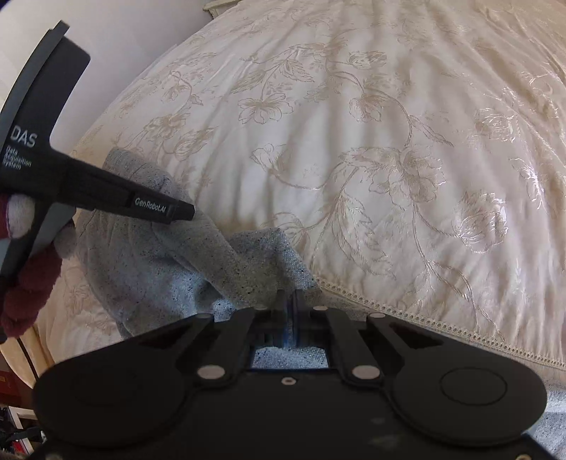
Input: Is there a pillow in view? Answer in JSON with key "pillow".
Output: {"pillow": "no"}
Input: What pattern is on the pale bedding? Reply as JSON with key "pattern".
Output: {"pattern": "floral"}
Input: How far does the camera sit from the surface at x=252, y=29? Answer in a sentence.
Output: In this image, the depth of the surface at x=252, y=29 is roughly 44.8 centimetres.
Input: So how far away from us is the pants located at x=198, y=276 in this picture? Answer in a sentence.
Output: The photo places the pants located at x=198, y=276 at a depth of 18.6 centimetres.
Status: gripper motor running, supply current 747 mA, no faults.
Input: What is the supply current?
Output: The supply current is 747 mA.
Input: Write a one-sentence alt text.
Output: A black robotic gripper is poised over a crumpled grey garment on a cream bed cover.
